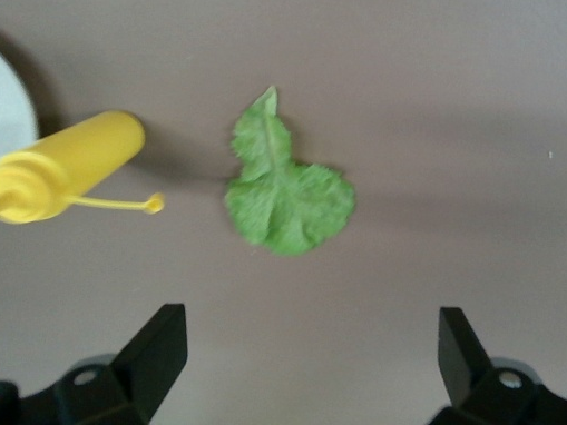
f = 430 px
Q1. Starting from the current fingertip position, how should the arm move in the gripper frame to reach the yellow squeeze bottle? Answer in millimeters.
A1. You'd move 177 mm left, 35 mm up and 104 mm forward.

